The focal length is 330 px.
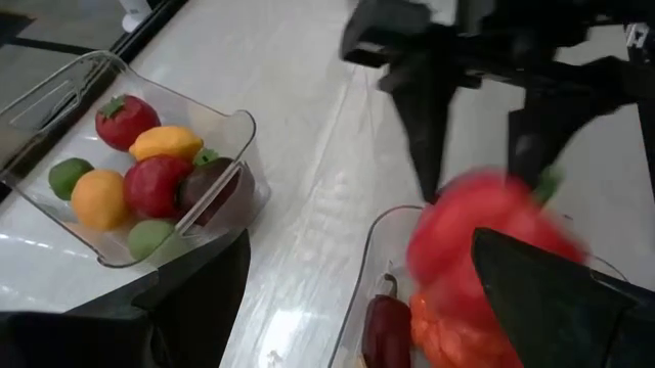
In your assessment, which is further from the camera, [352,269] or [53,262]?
[53,262]

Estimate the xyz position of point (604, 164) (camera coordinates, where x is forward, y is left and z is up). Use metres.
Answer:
(0.375, -0.313, 0.026)

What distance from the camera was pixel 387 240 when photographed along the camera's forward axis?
350 millimetres

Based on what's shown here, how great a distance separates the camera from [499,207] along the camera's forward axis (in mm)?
163

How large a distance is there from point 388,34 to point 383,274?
23.8 cm

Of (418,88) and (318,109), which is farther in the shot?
(318,109)

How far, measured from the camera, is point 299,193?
38.8 cm

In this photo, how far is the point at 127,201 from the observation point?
13.63 inches

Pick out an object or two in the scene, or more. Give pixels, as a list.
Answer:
- pepper [469,220]

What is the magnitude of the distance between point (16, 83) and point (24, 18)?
69.3 centimetres

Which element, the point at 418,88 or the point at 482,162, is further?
the point at 482,162

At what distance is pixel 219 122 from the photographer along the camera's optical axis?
1.189ft

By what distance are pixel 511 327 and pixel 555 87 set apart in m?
0.18

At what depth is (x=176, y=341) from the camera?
0.07m

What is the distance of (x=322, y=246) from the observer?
1.157 feet

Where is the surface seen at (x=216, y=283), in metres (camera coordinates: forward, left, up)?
(0.082, 0.028, -0.024)

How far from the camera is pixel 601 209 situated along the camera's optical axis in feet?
1.14

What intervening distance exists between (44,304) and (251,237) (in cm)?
22.7
